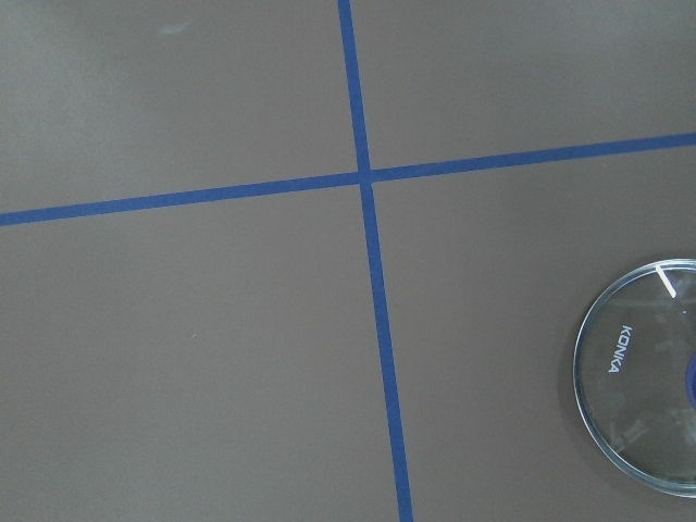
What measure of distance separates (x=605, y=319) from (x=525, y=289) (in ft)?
0.210

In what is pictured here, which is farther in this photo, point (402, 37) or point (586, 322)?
point (402, 37)

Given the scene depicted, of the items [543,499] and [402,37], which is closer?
[543,499]

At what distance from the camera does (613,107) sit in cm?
40.3

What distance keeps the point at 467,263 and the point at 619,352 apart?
13.3 centimetres

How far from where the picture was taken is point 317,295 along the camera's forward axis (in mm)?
394

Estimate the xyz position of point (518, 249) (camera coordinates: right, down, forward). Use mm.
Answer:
(133, -11, 394)

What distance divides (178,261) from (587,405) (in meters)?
0.332

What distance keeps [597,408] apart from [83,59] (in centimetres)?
49.4

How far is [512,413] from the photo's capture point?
38.3 cm

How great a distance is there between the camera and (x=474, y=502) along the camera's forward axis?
1.239ft

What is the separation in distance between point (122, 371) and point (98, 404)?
0.100ft

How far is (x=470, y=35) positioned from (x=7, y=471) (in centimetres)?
50.1

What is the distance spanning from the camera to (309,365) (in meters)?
0.389

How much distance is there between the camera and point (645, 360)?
0.384 metres

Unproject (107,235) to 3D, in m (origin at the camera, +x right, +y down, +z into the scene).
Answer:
(-0.191, -0.022, 0.401)

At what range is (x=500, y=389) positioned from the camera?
385 millimetres

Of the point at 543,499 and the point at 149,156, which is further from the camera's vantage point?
the point at 149,156

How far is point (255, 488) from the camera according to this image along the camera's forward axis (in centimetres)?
38.1

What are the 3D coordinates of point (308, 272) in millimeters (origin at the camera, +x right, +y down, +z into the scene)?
(-31, 7, 395)

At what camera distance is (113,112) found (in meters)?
0.410
